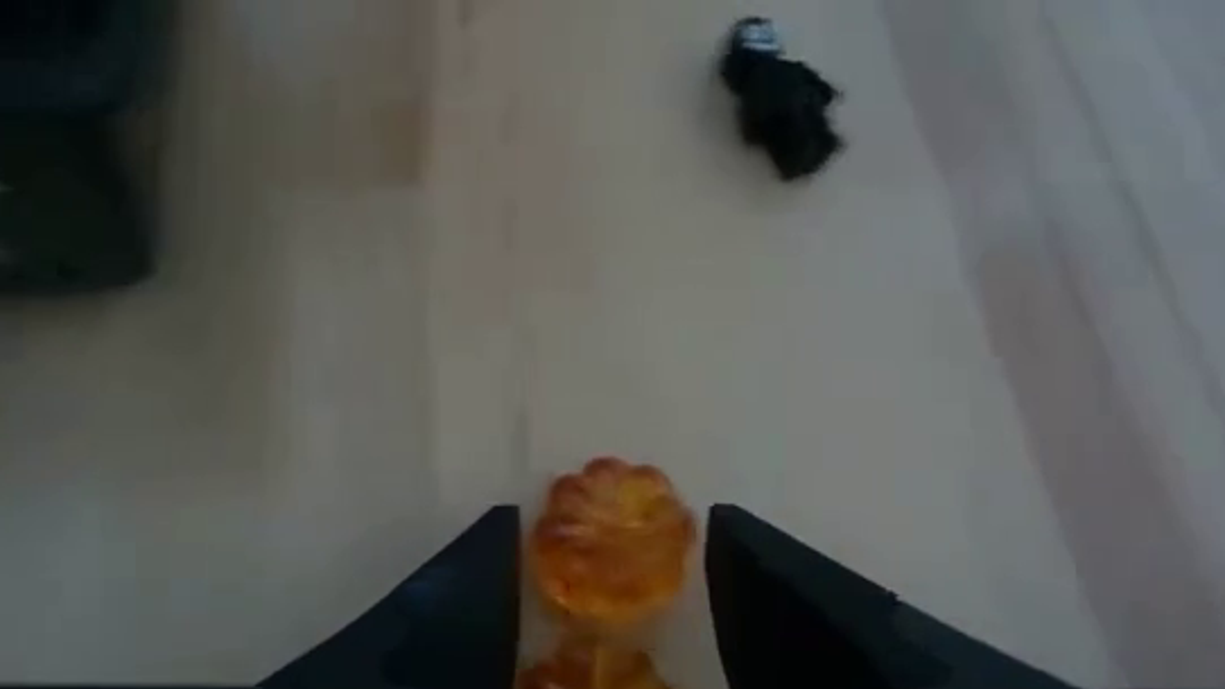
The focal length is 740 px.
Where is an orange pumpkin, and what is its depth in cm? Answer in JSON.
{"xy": [611, 543], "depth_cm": 9.8}
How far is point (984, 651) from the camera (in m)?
0.065
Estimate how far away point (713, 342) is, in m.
0.130
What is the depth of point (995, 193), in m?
0.159
